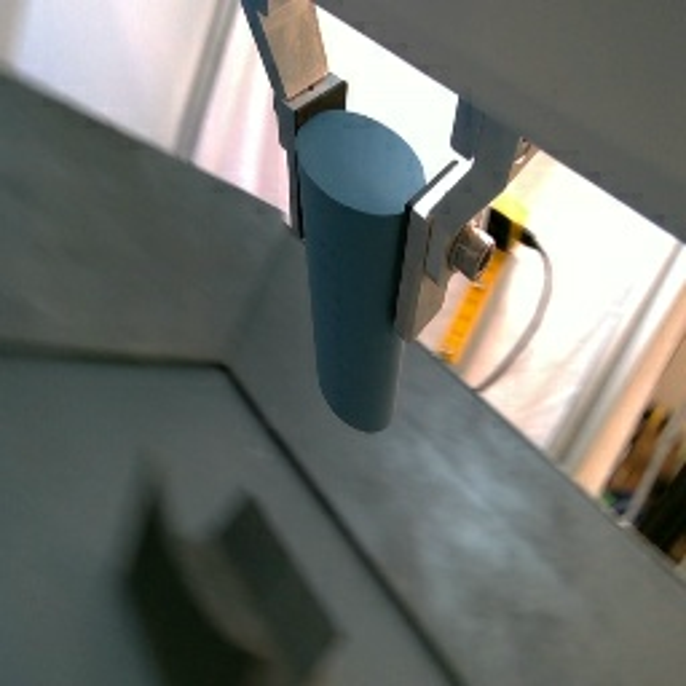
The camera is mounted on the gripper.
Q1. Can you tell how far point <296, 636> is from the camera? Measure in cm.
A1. Point <296, 636> sits about 30 cm away.

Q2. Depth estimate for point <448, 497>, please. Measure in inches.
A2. That's 18 in.

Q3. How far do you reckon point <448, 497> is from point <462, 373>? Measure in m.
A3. roughly 0.19 m

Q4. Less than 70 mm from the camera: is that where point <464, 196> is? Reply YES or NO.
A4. NO.

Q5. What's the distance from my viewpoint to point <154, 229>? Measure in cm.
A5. It's roughly 51 cm from the lens.

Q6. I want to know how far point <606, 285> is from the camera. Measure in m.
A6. I'd estimate 0.51 m.

